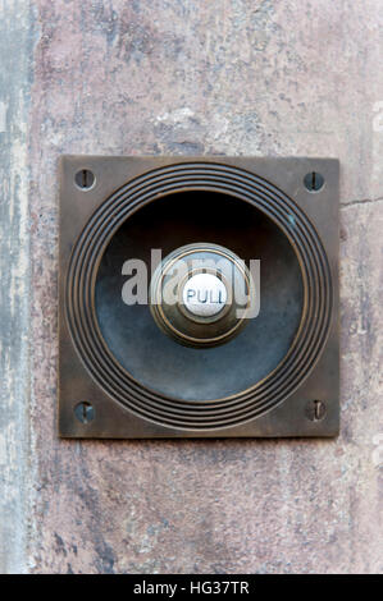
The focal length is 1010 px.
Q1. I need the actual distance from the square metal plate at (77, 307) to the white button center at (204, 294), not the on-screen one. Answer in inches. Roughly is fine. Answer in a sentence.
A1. The square metal plate at (77, 307) and the white button center at (204, 294) are 2 in apart.

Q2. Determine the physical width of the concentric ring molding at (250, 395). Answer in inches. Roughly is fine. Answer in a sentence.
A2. The estimated width of the concentric ring molding at (250, 395) is 4 in.

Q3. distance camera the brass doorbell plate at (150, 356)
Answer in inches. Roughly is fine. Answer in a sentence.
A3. Measured from the camera, the brass doorbell plate at (150, 356) is 15 in away.

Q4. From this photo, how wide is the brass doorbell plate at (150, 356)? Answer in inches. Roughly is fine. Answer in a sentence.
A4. The real width of the brass doorbell plate at (150, 356) is roughly 4 in.

